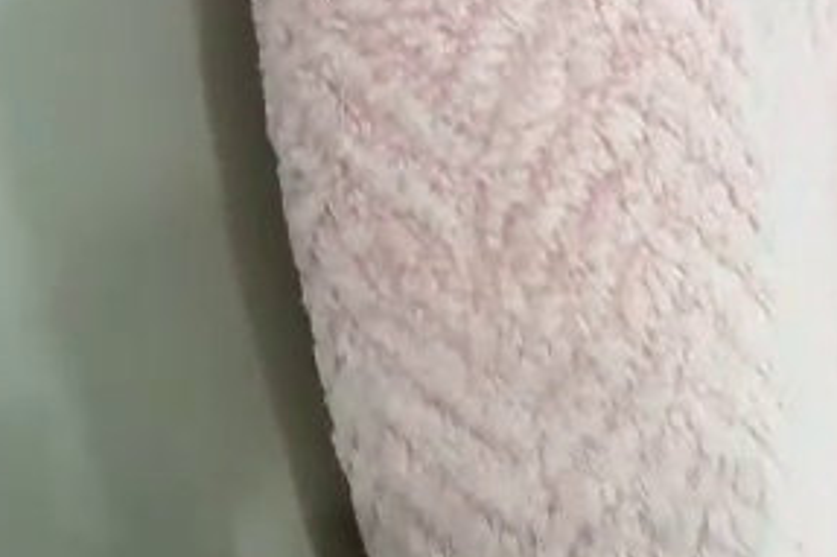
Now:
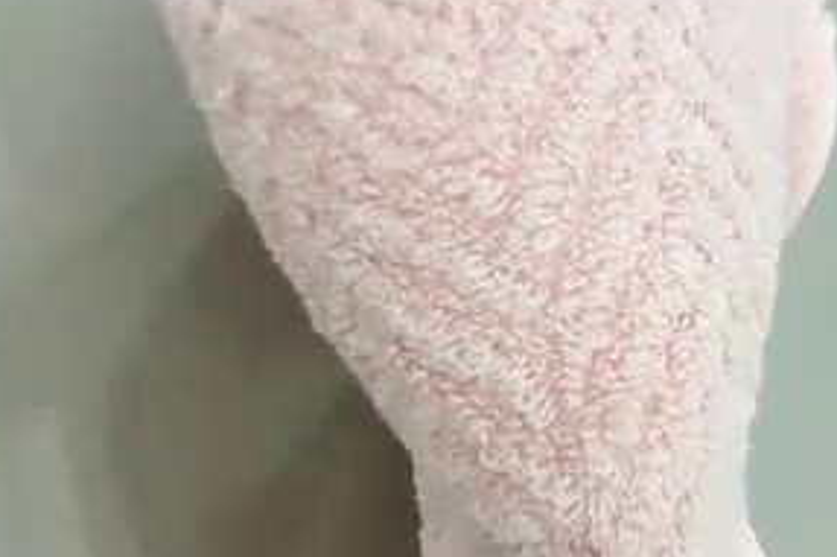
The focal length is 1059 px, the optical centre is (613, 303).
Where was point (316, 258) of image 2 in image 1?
moved
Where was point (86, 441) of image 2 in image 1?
out of view
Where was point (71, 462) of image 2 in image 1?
out of view
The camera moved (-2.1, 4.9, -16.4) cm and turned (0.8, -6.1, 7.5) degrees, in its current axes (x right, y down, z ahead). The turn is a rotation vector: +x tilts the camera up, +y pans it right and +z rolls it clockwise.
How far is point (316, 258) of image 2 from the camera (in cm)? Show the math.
Same point in image 1: it moved, so can't triangulate
Estimated depth ≈ 11.9 cm
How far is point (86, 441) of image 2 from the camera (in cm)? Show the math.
Same point in image 1: out of view, so can't triangulate
Estimated depth ≈ 20.9 cm
